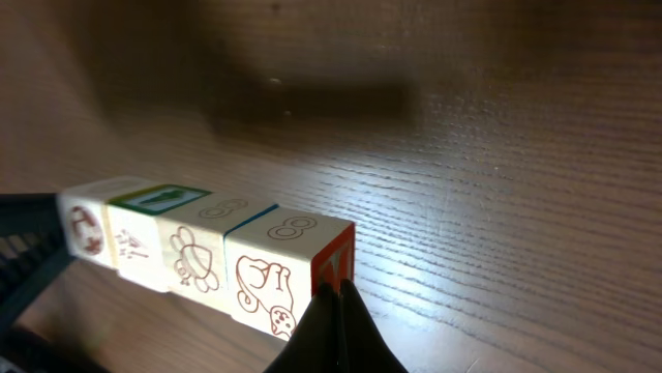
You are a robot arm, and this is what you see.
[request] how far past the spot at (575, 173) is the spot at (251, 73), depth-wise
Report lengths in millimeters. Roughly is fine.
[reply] 41mm
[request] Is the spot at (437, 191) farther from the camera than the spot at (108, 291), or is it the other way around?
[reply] The spot at (108, 291)
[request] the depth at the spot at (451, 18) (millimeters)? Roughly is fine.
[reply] 137mm
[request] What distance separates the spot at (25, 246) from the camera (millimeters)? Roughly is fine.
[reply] 138mm
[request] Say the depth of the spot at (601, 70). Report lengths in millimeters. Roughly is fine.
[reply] 124mm
